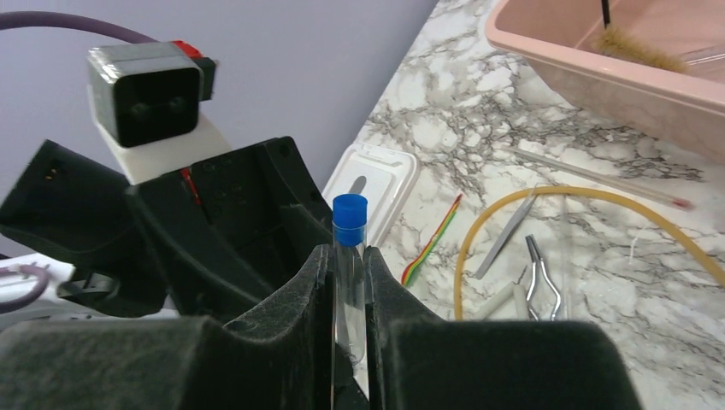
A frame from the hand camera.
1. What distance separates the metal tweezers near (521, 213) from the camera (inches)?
around 16.1 inches
